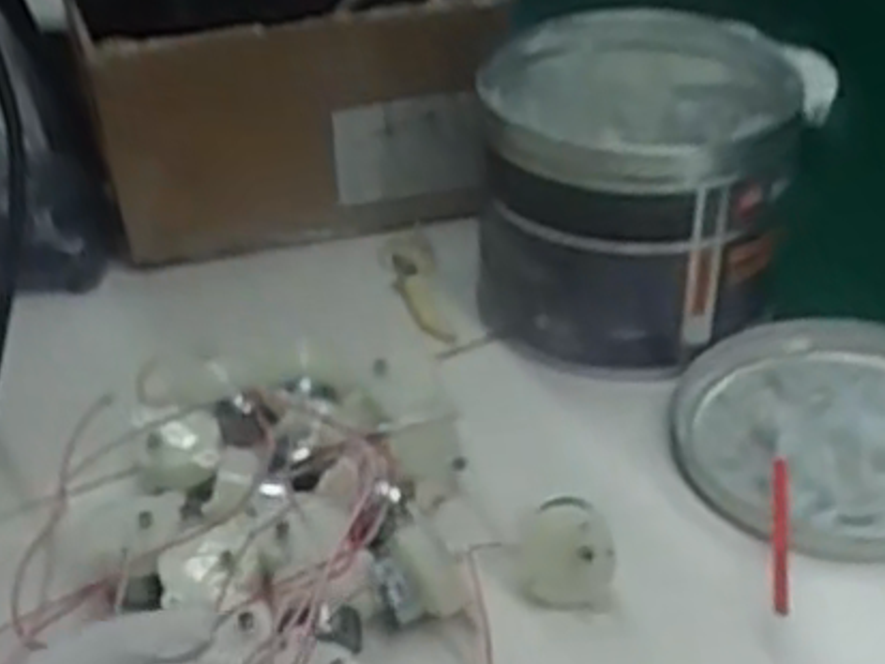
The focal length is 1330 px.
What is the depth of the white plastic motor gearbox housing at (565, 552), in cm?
45.0
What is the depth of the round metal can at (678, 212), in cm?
56.9
